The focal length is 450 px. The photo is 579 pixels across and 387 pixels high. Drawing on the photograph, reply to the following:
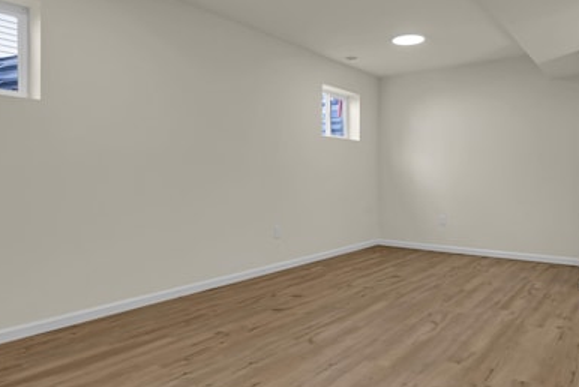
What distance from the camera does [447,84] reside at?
6.00m

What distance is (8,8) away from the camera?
3033 millimetres

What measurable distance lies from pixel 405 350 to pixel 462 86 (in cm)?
423

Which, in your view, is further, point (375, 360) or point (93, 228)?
point (93, 228)

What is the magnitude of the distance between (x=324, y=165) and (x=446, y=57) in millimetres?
2030

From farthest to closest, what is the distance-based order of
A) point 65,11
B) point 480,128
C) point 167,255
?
1. point 480,128
2. point 167,255
3. point 65,11

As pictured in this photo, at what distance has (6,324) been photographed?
9.72ft

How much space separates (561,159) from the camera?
5.20 m

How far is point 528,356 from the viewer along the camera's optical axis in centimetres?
264

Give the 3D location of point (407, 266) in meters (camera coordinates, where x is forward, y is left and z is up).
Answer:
(5.19, -1.36, -0.83)

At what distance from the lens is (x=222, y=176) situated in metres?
4.35

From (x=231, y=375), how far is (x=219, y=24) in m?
3.14

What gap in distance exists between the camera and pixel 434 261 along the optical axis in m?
5.45

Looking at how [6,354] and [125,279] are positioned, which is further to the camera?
[125,279]

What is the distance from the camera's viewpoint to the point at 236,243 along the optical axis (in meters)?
4.51

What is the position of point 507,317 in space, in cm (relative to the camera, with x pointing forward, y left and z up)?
(336, -164, -92)

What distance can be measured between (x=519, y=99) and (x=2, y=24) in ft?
17.4

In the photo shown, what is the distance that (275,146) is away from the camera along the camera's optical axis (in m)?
4.93

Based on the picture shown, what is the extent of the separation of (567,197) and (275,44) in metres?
3.83

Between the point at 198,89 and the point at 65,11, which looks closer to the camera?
the point at 65,11

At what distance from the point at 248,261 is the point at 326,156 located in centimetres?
178

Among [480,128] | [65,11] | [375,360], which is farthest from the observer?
[480,128]

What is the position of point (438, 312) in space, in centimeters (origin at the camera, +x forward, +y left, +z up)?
(349, -116, -91)
